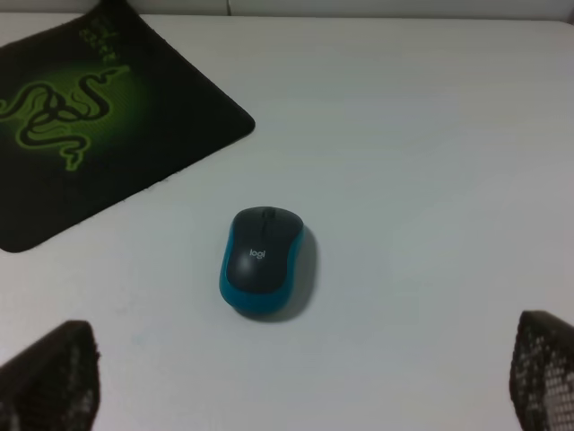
Am I right that the mouse seen at (265, 233) is wider than 8 cm? Yes or no? No.
